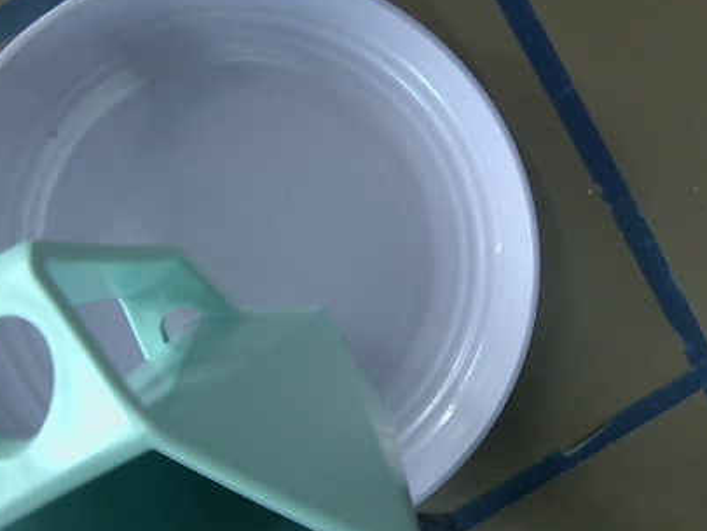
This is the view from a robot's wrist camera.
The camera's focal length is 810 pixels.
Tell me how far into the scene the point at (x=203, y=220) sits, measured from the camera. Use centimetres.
28.1 cm
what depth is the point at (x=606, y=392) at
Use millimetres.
311 mm
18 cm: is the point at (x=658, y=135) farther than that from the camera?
Yes
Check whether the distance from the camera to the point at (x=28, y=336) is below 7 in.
No
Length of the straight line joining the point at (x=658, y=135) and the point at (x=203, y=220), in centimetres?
16.6 cm
